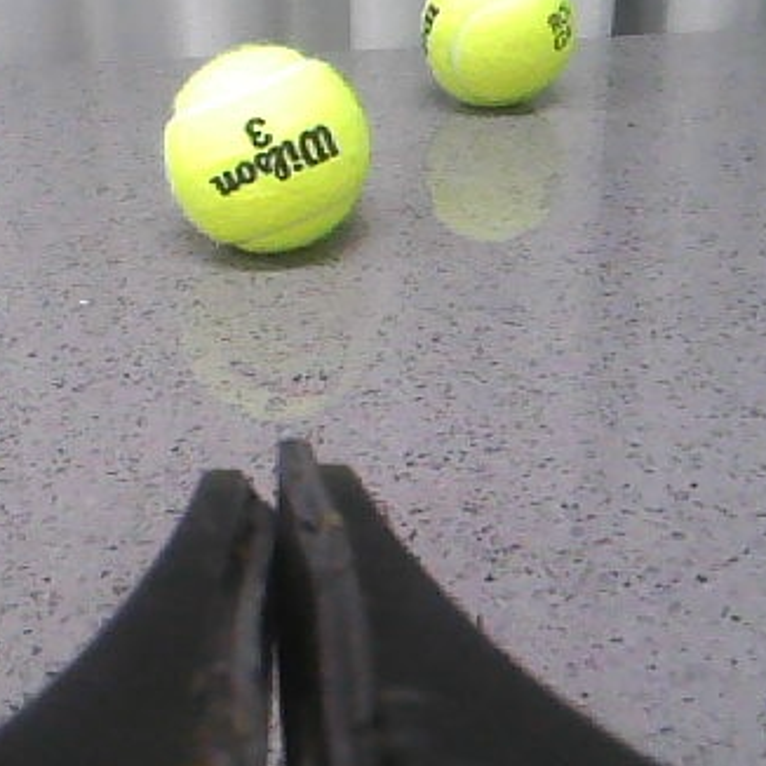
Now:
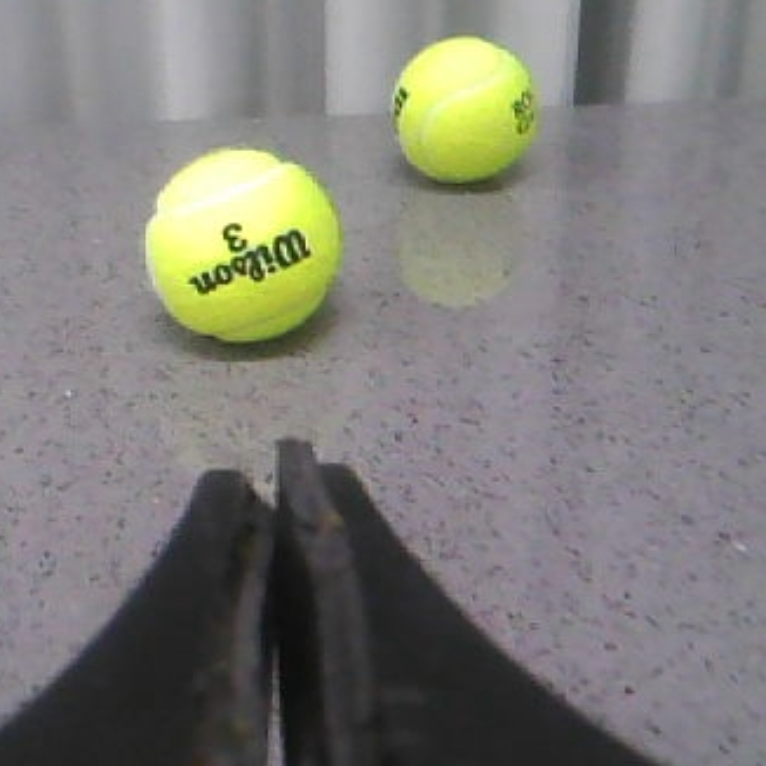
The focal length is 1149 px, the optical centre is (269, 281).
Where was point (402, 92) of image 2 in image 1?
[432, 9]
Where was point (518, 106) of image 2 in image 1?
[554, 20]
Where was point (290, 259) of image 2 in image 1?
[317, 157]
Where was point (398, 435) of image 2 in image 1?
[436, 337]
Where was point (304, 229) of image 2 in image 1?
[331, 124]
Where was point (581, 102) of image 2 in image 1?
[619, 33]
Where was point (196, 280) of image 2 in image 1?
[217, 180]
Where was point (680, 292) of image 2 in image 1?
[732, 200]
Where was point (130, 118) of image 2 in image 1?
[149, 56]
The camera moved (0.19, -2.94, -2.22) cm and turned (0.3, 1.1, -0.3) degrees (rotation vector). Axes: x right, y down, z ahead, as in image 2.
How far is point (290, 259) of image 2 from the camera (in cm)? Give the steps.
In image 1: (317, 157)
Lens distortion: small
With the camera's turn undone = (317, 157) rotated by (-0.3, -1.1, 0.3) degrees = (296, 163)
Disparity in y = 163 - 259 = -96 px
Pixels from centre = 163 - 281 = -118 px
Depth = (focal length × move down - pixels from centre × move ahead) / disparity = (1149 × (-2.94) - (-118) × (-2.22)) / (-96) = (-3378.06 - 261.96) / (-96) = -3640.02 / (-96) = 37.9 cm
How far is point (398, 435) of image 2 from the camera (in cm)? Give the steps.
In image 1: (436, 337)
Lens distortion: small
With the camera's turn undone = (436, 337) rotated by (-0.3, -1.1, 0.3) degrees = (413, 344)
Disparity in y = 344 - 435 = -91 px
Pixels from centre = 344 - 281 = 63 px
Depth = (focal length × move down - pixels from centre × move ahead) / disparity = (1149 × (-2.94) - 63 × (-2.22)) / (-91) = (-3378.06 - (-139.86)) / (-91) = -3238.2 / (-91) = 35.6 cm
